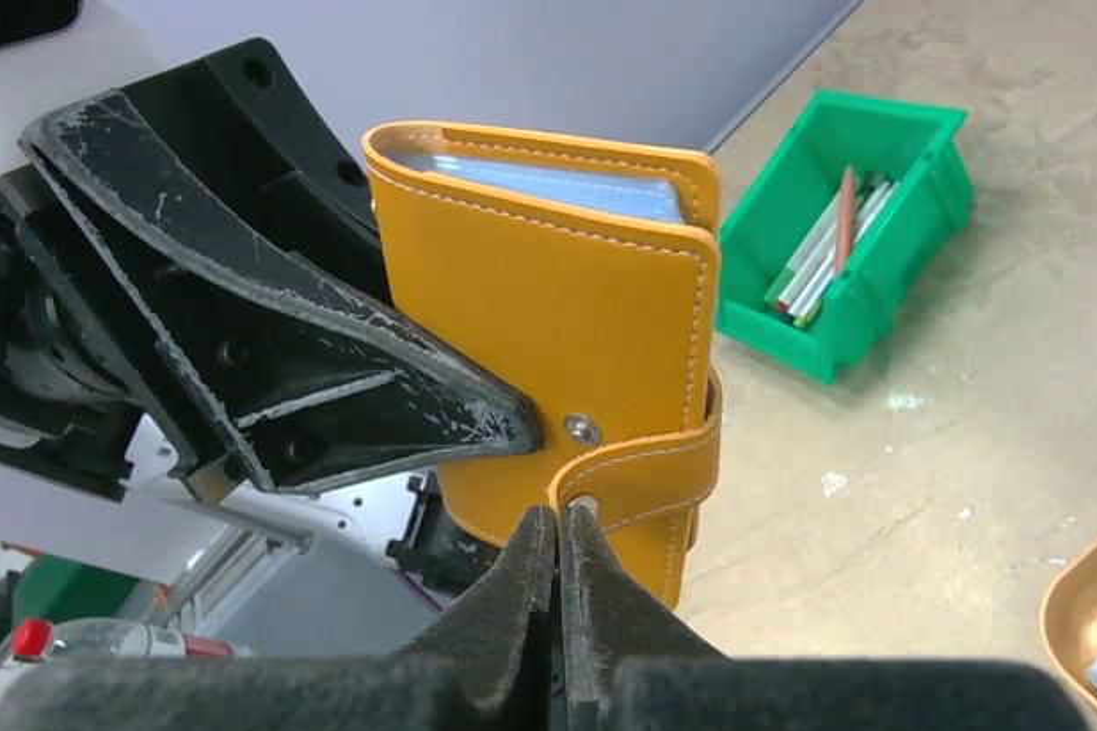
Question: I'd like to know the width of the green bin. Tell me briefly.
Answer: Something like 0.130 m.

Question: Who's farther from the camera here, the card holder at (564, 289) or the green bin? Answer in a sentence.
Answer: The green bin is the more distant one.

